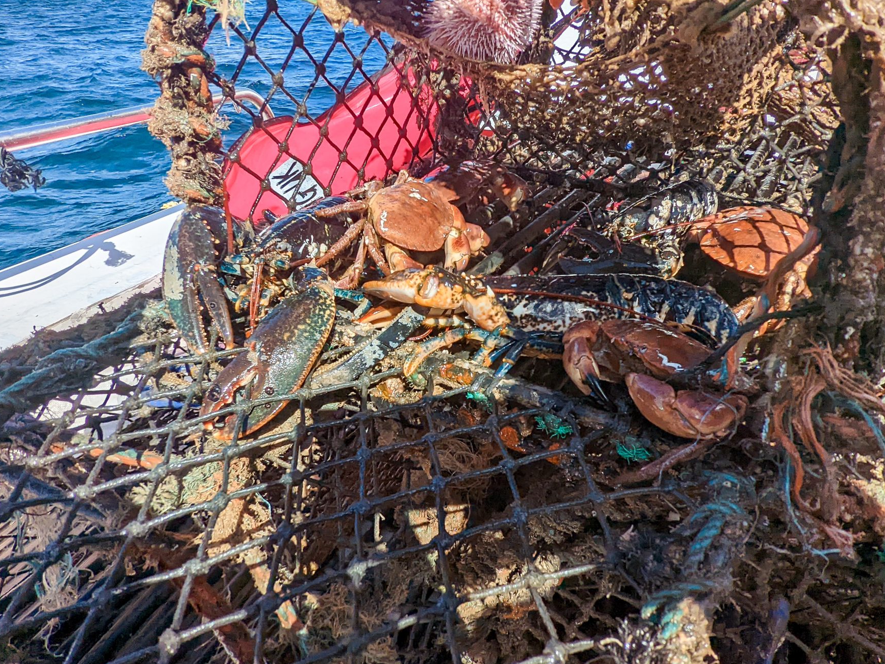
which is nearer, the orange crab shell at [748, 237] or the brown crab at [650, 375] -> the brown crab
